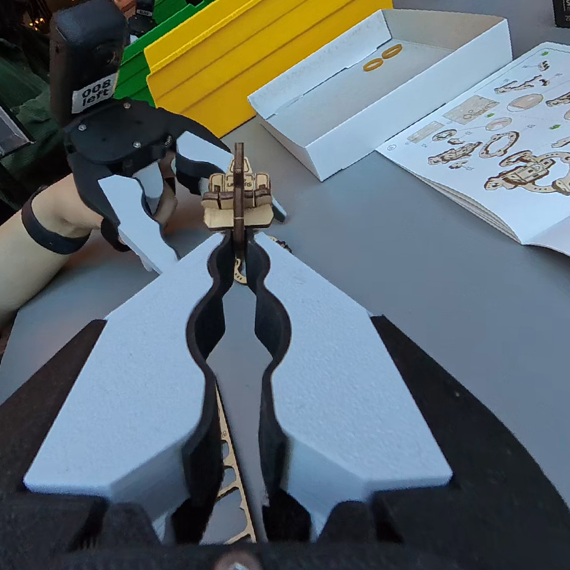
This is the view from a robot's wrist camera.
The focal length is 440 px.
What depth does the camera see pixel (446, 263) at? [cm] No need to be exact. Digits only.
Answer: 24
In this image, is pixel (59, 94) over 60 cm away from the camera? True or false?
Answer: False.
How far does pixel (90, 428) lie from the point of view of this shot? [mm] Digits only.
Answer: 70
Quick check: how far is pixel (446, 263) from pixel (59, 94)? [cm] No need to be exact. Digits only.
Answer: 27
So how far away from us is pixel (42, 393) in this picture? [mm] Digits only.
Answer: 75
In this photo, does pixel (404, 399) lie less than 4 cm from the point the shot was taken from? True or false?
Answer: False.
